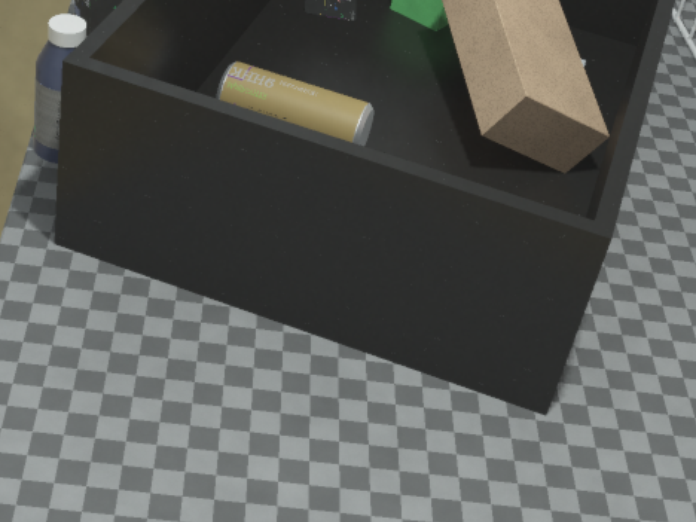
Depth to the can at [296, 103], please. Report lengths in inches. Answer in JSON.
=> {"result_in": 46.4}
Depth to the box at [519, 60], please. Report lengths in inches. Answer in JSON.
=> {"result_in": 46.7}
Depth to the spot at pixel [448, 156], please. Report lengths in inches. Answer in JSON.
=> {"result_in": 48.7}
Depth to the spot at pixel [145, 49], please. Report lengths in inches. Answer in JSON.
=> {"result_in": 42.2}
Depth to the spot at pixel [412, 321], please. Report lengths in inches. Answer in JSON.
=> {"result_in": 39.1}
